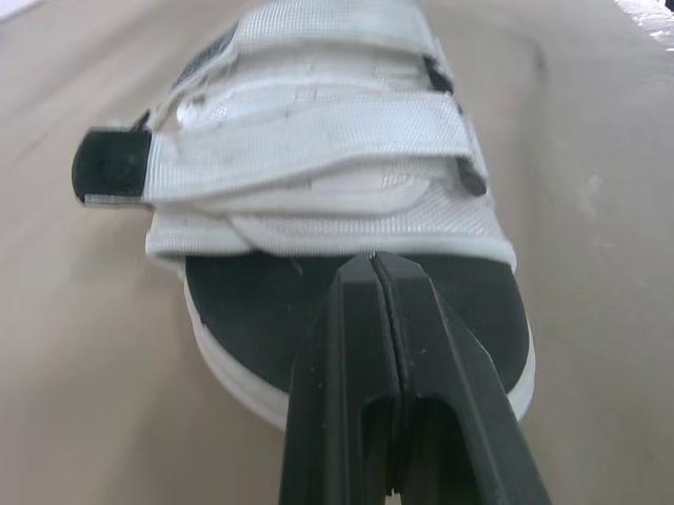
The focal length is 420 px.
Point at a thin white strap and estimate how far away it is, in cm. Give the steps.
Pixel: (305, 141)
Endpoints: (148, 162), (463, 124)
Apparent size = sqrt((463 - 148)^2 + (162 - 124)^2) = 317 px
Physical size ≈ 9.2 cm
Depth = focal length * physical size / apparent size = 420 * 9.2 / 317 = 12.2 cm
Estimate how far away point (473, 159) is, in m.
0.122
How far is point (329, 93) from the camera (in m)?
0.133
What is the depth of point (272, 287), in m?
0.113
